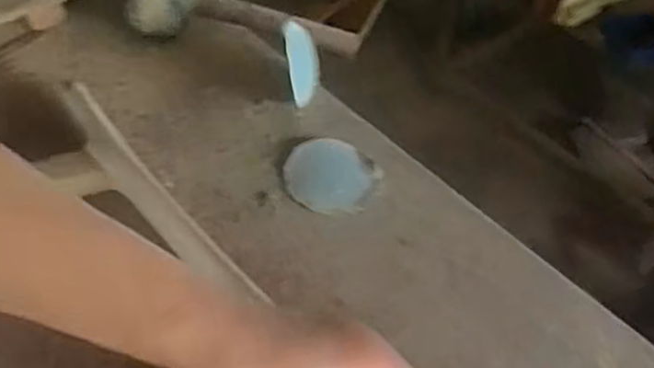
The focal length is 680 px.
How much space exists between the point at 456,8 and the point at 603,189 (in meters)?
0.589

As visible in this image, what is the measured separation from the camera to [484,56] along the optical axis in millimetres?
1808

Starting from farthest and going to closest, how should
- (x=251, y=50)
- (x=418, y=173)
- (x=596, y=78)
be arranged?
(x=596, y=78)
(x=251, y=50)
(x=418, y=173)

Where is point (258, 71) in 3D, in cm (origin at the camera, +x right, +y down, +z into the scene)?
(-9.2, -15.2, 91.9)

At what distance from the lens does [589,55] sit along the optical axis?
5.456 feet

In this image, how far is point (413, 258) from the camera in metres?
0.747

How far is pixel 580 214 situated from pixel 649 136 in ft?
0.828

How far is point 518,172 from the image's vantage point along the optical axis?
1.808 metres

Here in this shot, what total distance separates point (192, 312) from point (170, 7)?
694 mm

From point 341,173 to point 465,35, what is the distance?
1.110m

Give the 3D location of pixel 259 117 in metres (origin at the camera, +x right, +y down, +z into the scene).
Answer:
(-0.088, -0.087, 0.892)

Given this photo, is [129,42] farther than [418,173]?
Yes

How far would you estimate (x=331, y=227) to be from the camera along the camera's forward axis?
78.3 cm

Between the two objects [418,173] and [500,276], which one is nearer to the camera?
[500,276]

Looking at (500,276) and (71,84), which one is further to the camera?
(71,84)

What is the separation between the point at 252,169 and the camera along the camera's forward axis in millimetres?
830

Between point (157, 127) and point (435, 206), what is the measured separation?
0.373 meters

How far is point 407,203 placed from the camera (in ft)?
2.636

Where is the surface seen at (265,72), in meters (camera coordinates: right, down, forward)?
(-0.083, -0.151, 0.918)

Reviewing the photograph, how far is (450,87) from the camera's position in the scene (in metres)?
1.857

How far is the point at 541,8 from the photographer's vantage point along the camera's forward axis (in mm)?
1518

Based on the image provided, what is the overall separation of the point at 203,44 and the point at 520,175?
3.692ft

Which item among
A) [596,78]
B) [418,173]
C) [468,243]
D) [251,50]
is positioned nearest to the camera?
[468,243]
